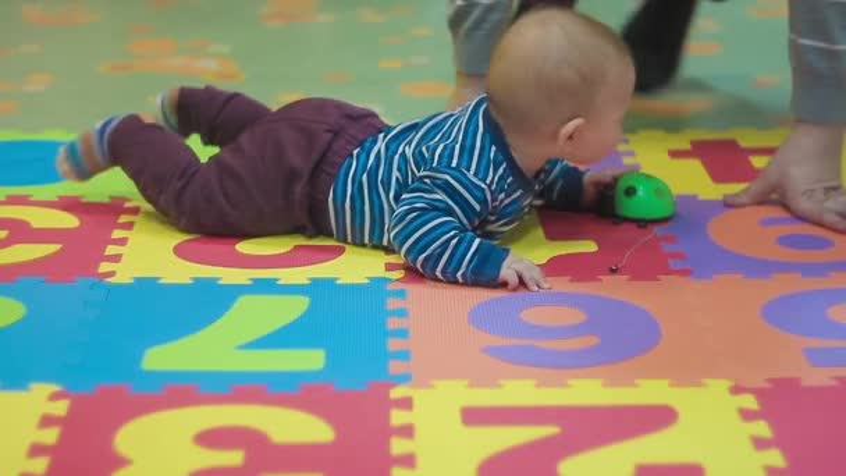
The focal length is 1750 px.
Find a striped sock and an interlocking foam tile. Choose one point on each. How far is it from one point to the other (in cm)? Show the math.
Striped sock: at (86, 152), depth: about 182.5 cm
Interlocking foam tile: at (240, 258), depth: about 172.3 cm
Gap in the image plane: about 20.2 cm
Depth gap = 182.5 - 172.3 = 10.2 cm
Straight-line distance = sqrt(gap in the image plane^2 + depth gap^2) = sqrt(20.2^2 + 10.2^2) = 22.6 cm
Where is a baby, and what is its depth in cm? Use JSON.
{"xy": [383, 162], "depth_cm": 173.1}
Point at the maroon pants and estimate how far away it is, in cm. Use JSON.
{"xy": [246, 162], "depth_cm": 175.2}
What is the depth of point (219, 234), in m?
1.769
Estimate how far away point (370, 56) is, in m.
2.344
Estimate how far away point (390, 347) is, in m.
1.566
